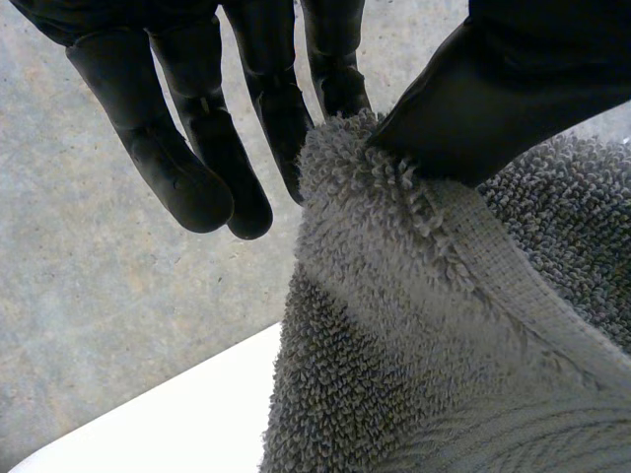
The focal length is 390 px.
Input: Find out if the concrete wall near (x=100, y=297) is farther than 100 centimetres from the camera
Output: no
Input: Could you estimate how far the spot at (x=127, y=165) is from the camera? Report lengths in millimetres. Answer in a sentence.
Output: The spot at (x=127, y=165) lies at roughly 526 millimetres from the camera.
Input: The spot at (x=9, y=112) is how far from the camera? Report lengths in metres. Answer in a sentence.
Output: The depth of the spot at (x=9, y=112) is 0.484 metres.
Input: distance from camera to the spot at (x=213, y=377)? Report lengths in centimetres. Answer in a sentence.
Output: The spot at (x=213, y=377) is at a depth of 49.5 centimetres.
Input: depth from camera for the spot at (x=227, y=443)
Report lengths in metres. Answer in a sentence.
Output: From the lens, the spot at (x=227, y=443) is about 0.339 metres away.
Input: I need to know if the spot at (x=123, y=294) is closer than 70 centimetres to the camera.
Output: yes
